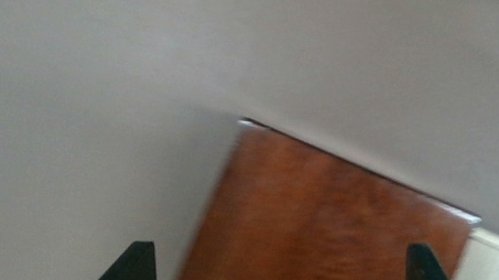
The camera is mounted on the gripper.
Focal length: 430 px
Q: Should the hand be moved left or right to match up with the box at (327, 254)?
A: Right.
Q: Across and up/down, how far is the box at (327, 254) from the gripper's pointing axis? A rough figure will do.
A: Right 1 in, down 4 in.
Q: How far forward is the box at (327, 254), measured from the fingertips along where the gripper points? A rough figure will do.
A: Roughly 10 in.
